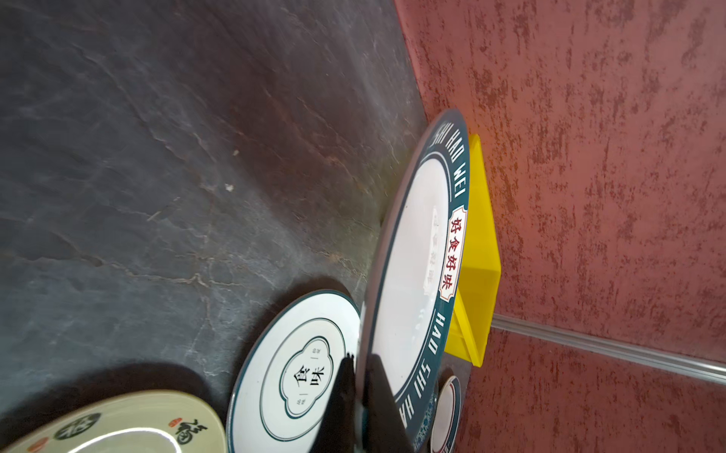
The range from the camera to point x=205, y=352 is 20.9 cm.
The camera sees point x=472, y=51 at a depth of 43.5 cm.
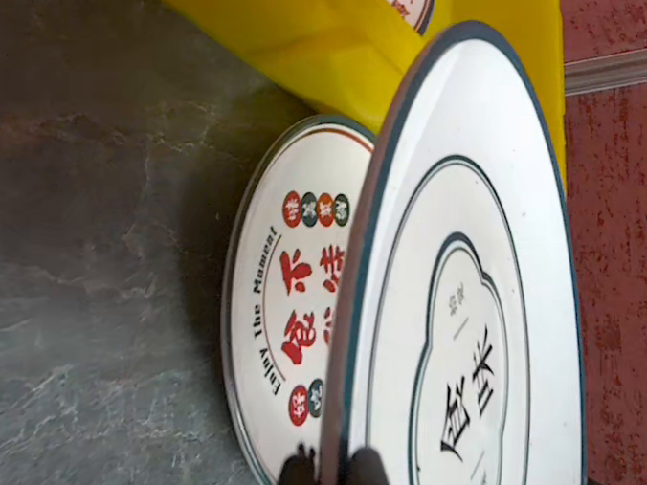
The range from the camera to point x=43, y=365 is 24.4 cm.
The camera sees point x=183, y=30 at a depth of 30.1 cm.
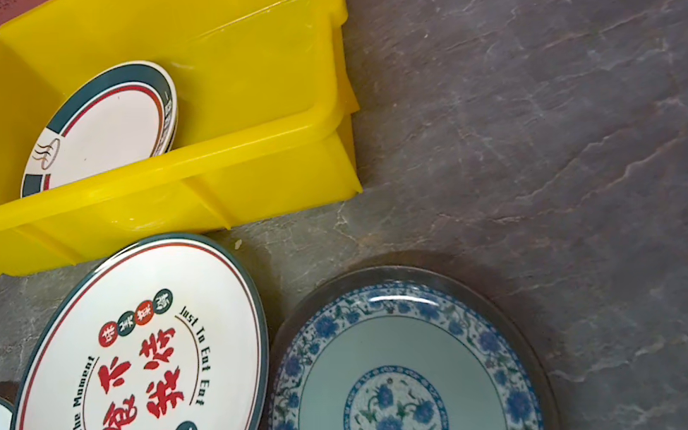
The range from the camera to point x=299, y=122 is 24.9 cm.
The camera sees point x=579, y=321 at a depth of 26.8 cm.
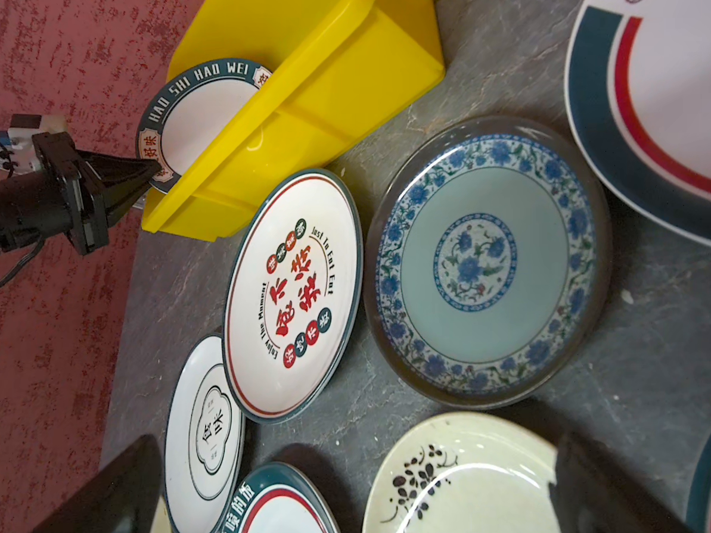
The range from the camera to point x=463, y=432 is 20.7 cm.
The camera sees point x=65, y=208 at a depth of 35.8 cm.
